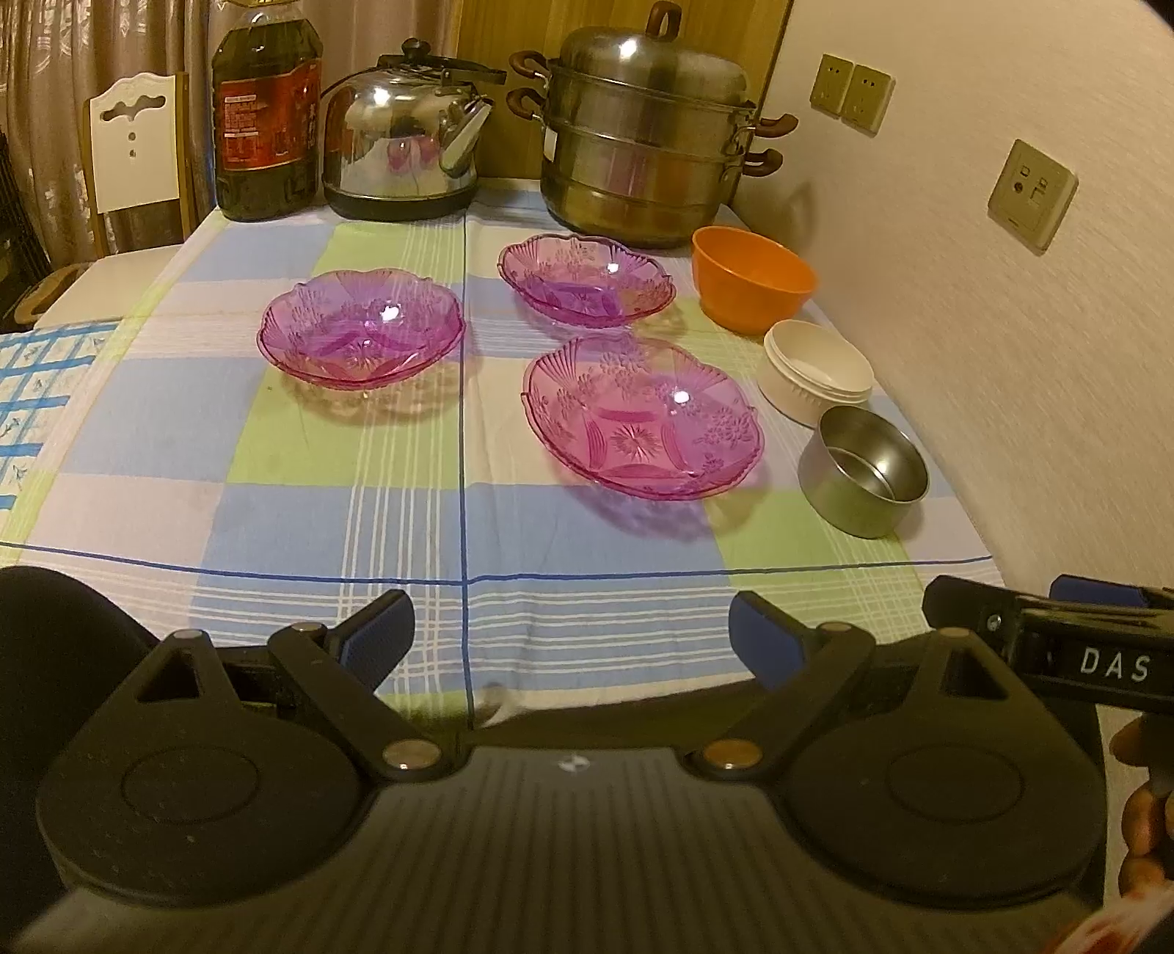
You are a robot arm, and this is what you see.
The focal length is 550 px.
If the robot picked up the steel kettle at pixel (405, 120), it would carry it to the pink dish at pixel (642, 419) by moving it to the right in the frame.
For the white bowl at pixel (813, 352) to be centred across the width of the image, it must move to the left.
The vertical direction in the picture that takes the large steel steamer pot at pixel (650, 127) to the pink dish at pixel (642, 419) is down.
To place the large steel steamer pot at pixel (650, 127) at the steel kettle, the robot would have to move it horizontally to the left in the image.
